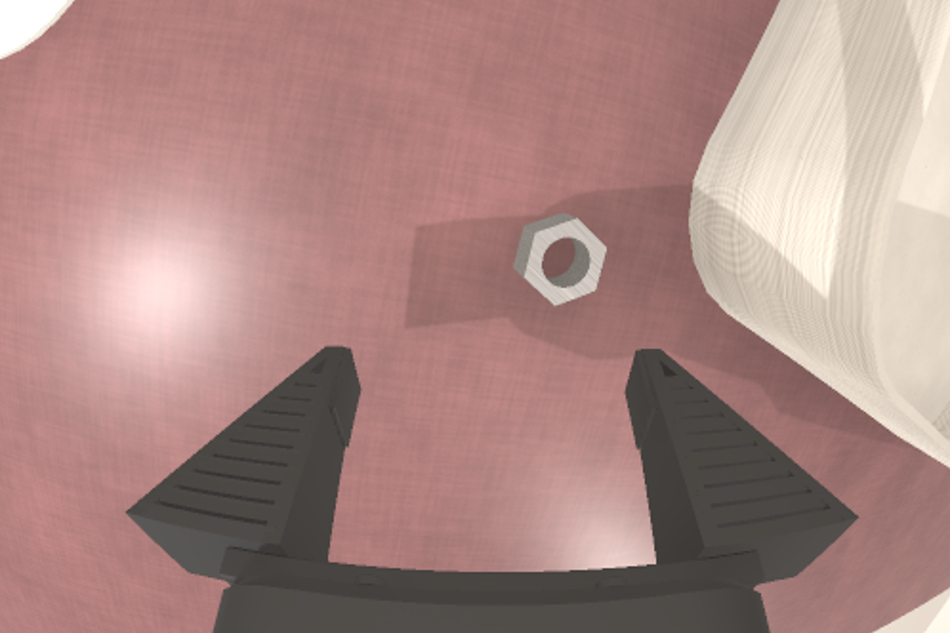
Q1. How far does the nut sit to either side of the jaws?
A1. right: 29 millimeters

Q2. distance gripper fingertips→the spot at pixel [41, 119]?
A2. 172 millimeters

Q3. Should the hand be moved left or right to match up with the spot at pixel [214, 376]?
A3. left

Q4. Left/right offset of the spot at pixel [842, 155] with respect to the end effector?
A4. right: 96 millimeters

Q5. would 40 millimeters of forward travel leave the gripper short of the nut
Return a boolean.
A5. true

